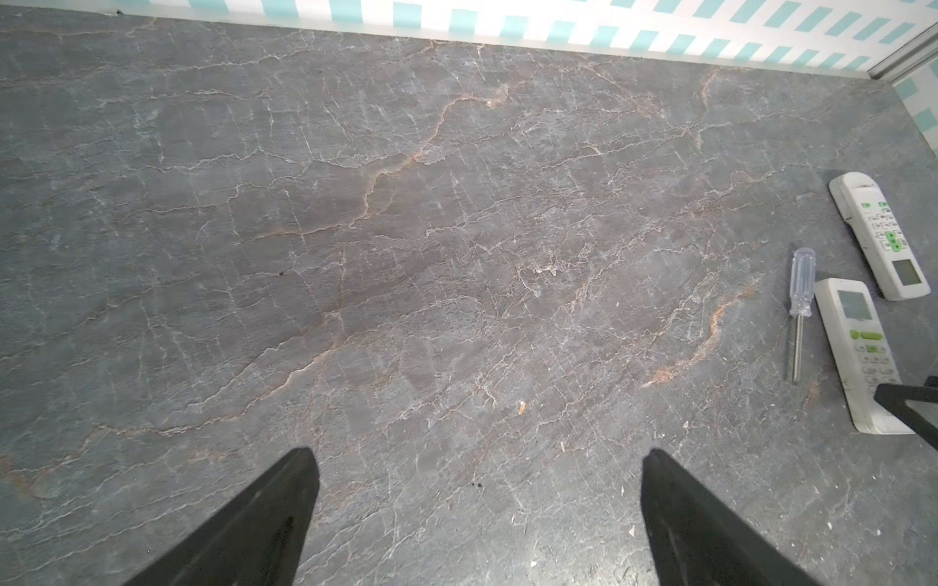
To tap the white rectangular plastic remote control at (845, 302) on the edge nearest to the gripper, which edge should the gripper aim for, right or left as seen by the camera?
Left
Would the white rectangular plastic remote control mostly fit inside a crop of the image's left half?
No
